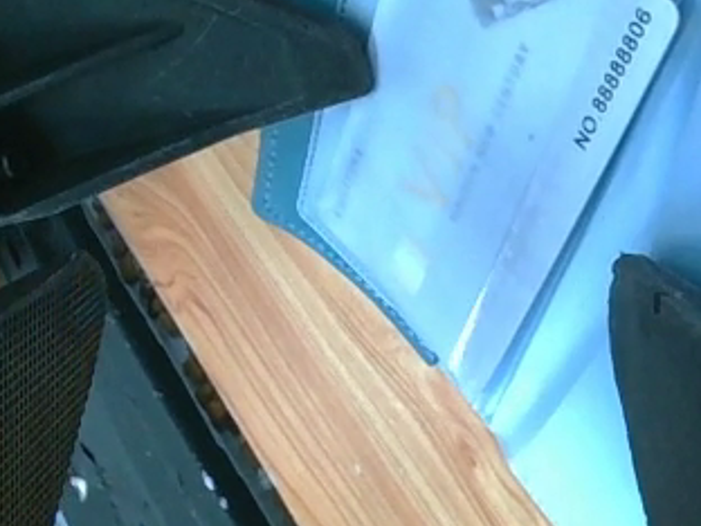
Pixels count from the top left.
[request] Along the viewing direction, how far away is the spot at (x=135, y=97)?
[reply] 18.4 centimetres
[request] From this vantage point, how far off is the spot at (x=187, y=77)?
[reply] 18.1 centimetres
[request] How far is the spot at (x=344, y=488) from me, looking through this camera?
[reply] 24.1 centimetres
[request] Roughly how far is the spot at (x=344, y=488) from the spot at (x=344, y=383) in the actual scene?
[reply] 2.8 centimetres
